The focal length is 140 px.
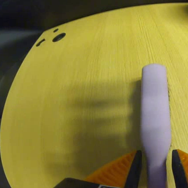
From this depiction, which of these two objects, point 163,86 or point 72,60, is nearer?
point 163,86

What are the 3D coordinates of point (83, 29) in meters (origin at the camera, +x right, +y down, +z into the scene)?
(-0.058, -0.245, 0.449)

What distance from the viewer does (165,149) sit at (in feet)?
0.395

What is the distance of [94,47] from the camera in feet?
1.168

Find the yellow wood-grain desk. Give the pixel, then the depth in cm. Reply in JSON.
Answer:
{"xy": [87, 94], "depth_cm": 27.9}

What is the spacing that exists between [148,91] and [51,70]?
0.301 metres

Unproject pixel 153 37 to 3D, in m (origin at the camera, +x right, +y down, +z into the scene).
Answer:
(0.132, -0.158, 0.294)

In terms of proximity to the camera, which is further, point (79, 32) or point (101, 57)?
point (79, 32)

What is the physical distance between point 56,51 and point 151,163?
42.9 cm

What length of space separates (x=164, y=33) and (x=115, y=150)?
0.315 m

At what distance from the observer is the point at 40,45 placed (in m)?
0.526

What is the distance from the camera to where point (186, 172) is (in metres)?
0.081

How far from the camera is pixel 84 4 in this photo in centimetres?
43.8

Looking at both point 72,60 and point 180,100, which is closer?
point 180,100

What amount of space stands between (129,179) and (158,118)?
8.0 centimetres

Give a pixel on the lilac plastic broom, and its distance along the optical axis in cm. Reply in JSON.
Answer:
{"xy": [155, 112], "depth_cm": 14.0}

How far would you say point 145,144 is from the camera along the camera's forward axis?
132 millimetres

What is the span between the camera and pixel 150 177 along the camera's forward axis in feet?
0.378

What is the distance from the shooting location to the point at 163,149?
0.121 meters
